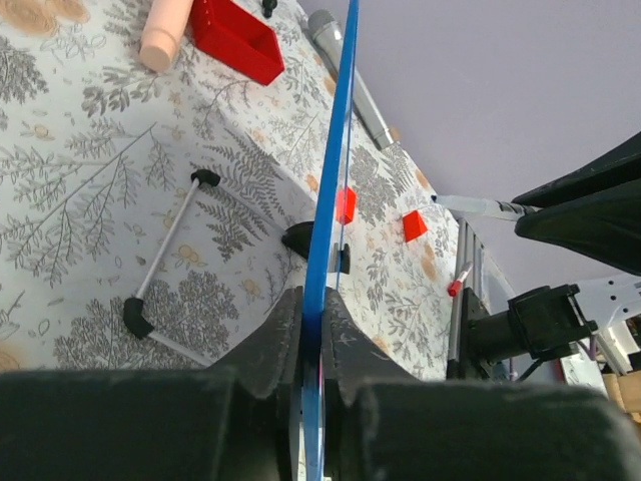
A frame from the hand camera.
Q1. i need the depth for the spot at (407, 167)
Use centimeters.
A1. 75.1 cm

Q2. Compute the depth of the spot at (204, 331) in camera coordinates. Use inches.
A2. 11.6 in

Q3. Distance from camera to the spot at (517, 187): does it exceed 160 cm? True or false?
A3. False

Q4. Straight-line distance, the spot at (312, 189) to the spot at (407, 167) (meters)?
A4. 0.319 m

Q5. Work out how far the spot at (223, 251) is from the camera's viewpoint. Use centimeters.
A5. 34.0 cm

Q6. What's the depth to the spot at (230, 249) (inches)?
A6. 13.7 in

